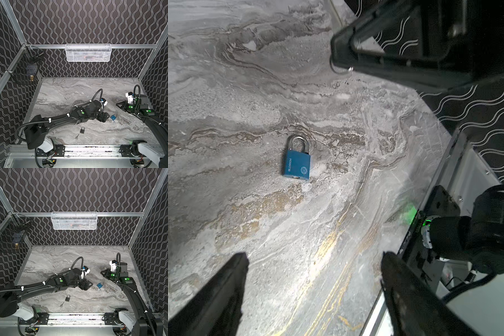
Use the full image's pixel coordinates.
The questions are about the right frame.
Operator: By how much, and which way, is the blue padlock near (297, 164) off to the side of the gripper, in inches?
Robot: 0.9 in left
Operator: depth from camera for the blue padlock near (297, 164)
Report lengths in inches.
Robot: ~10.5 in
